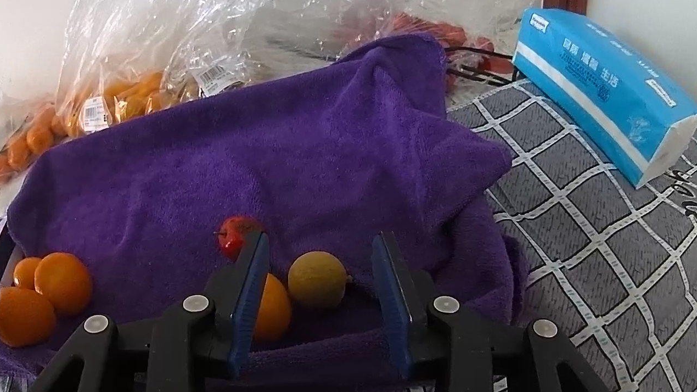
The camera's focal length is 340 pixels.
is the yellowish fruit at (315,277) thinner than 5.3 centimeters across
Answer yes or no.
yes
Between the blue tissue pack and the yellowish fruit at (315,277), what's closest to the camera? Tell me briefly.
The yellowish fruit, by the look of it.
